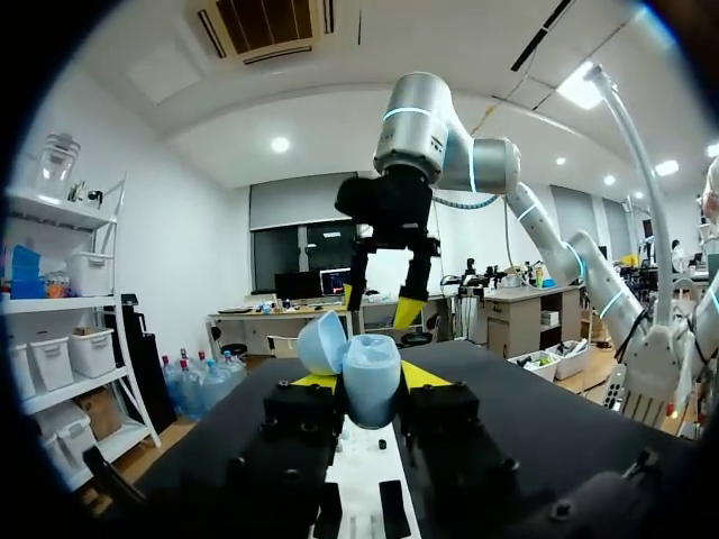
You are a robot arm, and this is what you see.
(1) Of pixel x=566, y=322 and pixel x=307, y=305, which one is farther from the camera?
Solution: pixel x=307, y=305
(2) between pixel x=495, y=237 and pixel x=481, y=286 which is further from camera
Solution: pixel x=495, y=237
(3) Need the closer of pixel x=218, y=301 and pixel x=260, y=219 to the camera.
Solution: pixel x=218, y=301
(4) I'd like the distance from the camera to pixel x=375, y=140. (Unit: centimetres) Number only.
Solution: 230
